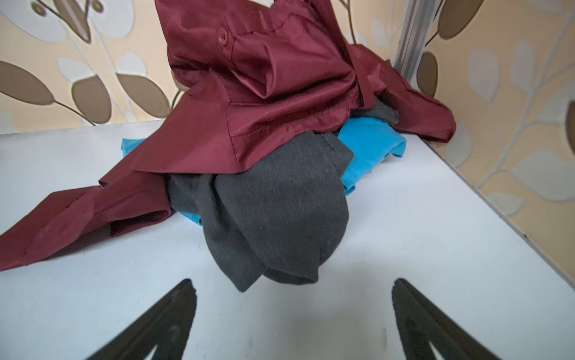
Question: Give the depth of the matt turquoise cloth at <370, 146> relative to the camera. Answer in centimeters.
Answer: 20.3 centimeters.

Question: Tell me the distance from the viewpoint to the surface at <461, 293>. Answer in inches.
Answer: 6.6 inches.

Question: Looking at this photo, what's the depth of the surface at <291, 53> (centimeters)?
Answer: 15.7 centimeters.

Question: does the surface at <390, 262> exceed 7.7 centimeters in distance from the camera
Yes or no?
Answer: Yes.

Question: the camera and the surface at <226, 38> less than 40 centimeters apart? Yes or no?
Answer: Yes.

